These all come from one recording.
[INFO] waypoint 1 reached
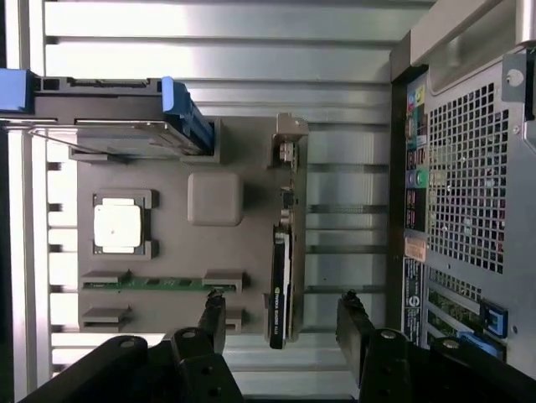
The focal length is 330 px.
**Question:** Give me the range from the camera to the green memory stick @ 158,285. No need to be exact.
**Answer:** 30cm.

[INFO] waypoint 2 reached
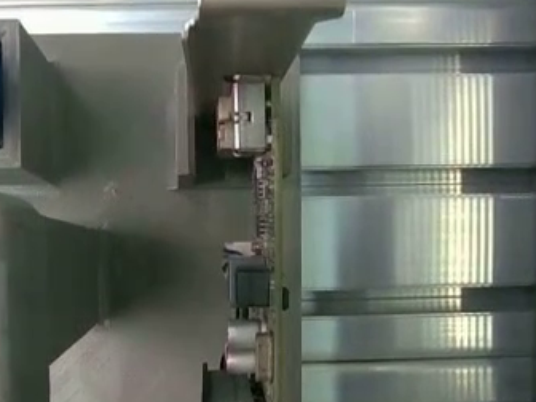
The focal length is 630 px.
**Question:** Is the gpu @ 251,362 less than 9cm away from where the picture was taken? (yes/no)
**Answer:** No.

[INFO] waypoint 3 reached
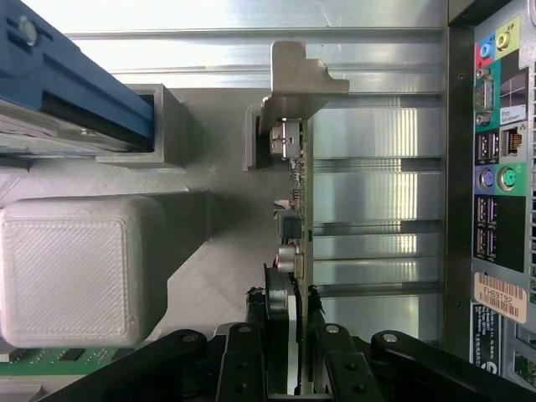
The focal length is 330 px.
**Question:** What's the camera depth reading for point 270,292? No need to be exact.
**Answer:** 13cm.

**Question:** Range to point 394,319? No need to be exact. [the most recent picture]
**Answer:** 21cm.

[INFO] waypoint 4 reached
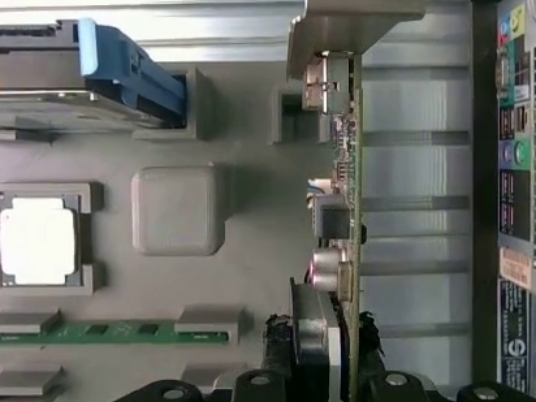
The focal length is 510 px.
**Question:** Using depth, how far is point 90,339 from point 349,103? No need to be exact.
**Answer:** 23cm.

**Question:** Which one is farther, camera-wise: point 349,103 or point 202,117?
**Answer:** Point 202,117.

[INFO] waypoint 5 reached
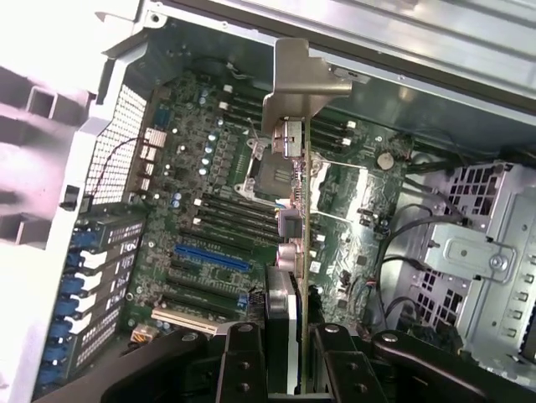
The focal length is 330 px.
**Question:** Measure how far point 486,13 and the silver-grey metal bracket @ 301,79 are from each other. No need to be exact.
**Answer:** 45cm.

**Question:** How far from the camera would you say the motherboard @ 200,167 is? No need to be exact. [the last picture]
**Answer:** 39cm.

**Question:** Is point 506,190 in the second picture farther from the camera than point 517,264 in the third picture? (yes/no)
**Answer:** Yes.

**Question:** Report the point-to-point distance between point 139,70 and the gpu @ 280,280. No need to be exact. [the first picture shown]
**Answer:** 24cm.

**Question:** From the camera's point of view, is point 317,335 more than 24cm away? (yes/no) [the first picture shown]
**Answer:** Yes.

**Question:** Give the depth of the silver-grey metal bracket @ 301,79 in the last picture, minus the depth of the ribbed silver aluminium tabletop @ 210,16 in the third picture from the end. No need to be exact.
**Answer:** -9cm.

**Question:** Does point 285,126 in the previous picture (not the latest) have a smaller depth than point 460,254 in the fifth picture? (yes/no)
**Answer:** Yes.

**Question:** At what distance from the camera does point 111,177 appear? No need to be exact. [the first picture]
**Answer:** 31cm.

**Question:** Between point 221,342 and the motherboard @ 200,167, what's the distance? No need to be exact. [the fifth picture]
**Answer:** 31cm.

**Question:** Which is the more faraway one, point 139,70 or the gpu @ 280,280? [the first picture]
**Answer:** Point 139,70.

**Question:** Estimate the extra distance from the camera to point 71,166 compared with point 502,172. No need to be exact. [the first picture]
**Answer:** 13cm.

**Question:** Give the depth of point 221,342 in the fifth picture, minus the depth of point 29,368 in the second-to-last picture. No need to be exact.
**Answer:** -21cm.

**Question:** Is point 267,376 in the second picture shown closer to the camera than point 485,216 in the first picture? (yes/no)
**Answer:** Yes.

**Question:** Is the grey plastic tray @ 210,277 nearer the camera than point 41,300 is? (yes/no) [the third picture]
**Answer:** No.

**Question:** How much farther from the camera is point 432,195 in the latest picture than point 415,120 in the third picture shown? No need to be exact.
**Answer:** 21cm.

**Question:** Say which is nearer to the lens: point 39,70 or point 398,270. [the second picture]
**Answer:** Point 39,70.

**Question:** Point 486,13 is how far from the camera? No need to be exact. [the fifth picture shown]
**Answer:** 41cm.

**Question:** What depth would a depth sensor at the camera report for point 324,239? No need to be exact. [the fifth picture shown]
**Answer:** 38cm.

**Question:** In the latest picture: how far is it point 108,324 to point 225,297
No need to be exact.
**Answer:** 13cm.

